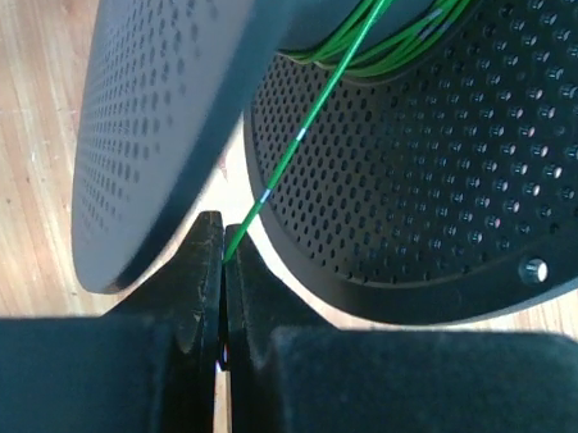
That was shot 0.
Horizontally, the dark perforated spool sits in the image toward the right.
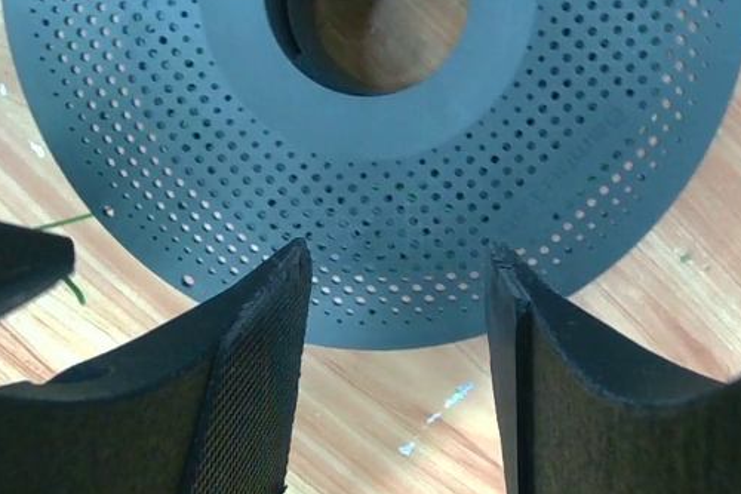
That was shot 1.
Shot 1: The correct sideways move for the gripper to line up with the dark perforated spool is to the right.
